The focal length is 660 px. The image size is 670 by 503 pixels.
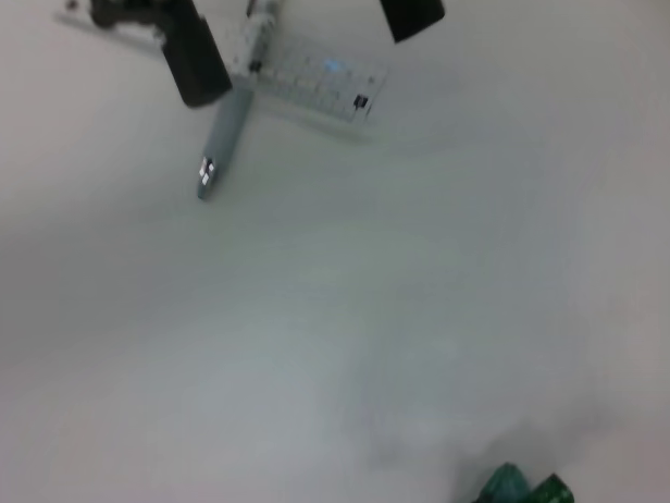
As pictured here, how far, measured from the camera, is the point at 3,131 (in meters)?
0.295

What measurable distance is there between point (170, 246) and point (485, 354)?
0.440 feet

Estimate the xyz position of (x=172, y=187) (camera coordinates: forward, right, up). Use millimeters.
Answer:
(282, -69, 27)

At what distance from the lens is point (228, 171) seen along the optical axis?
283 mm

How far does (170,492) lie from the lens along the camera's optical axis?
243 millimetres

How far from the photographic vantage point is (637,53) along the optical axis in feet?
0.950

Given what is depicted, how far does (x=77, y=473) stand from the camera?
24.7cm

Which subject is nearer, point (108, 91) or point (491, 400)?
point (491, 400)

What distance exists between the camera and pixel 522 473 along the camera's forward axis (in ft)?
0.780

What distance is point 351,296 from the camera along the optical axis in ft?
0.860

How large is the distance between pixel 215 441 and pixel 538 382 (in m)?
0.123

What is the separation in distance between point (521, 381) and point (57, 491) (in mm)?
177

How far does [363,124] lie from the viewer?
0.286 meters

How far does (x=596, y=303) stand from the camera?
256 mm

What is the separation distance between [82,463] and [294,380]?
0.274ft

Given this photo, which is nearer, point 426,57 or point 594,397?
point 594,397

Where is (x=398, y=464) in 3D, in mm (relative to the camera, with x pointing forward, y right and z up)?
(242, 23, -78)

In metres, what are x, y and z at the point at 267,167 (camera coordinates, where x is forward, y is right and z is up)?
(0.282, -0.029, 0.036)

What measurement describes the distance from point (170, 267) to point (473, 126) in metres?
0.141

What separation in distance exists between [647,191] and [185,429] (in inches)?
8.12

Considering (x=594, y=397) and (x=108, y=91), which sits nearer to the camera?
(x=594, y=397)
